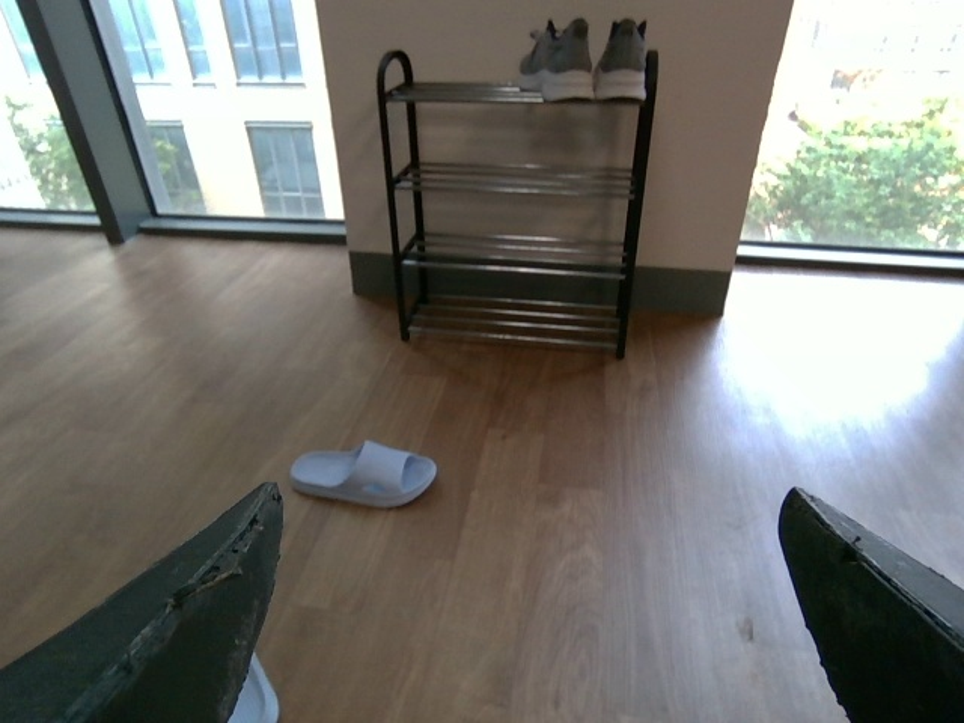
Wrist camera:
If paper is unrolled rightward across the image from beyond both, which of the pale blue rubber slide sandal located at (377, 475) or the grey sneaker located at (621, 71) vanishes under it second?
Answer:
The grey sneaker
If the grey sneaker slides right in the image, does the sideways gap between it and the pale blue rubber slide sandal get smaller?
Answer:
No
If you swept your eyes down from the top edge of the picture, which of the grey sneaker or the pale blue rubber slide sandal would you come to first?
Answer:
The grey sneaker
